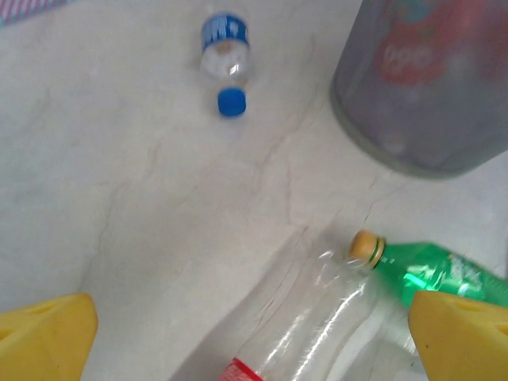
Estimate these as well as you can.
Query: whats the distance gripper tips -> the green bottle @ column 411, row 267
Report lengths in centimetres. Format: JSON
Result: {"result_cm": 20.3}
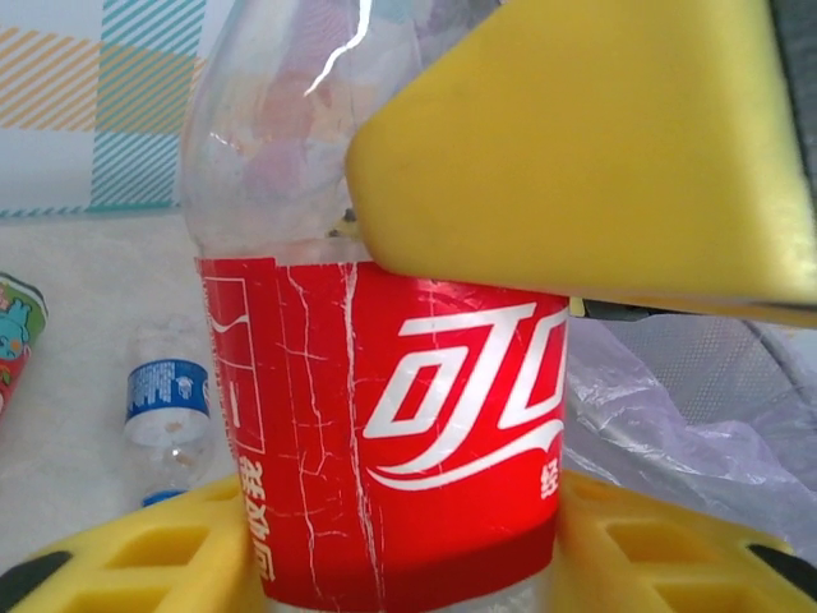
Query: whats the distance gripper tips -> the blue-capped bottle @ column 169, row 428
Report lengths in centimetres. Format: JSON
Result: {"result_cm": 30.8}
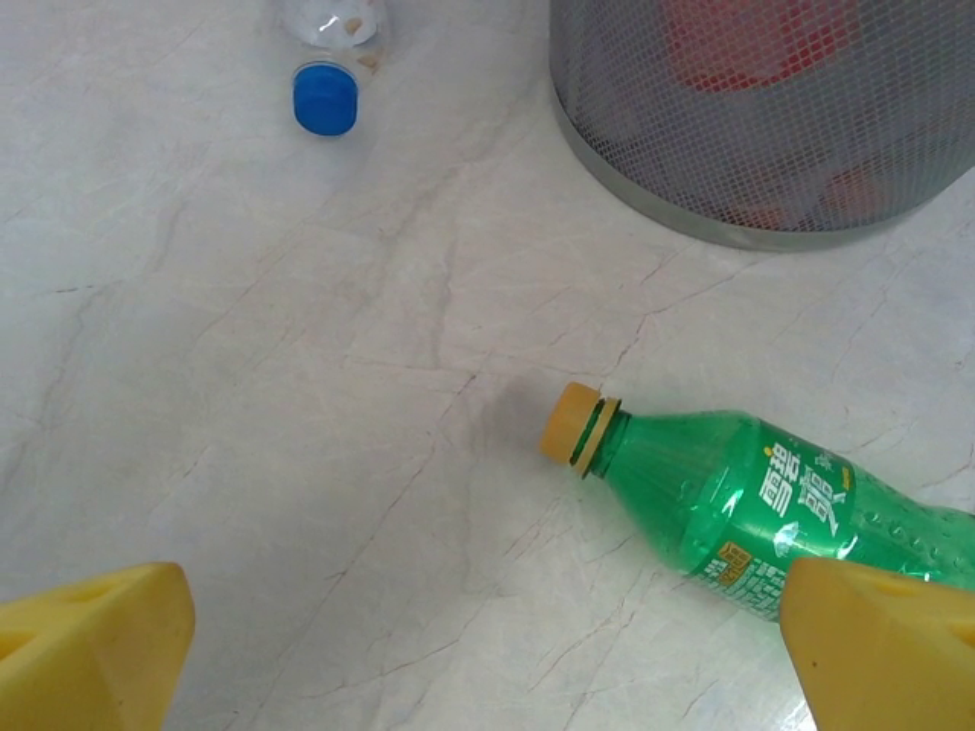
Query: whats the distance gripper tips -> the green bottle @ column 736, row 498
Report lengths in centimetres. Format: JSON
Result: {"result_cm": 11.7}
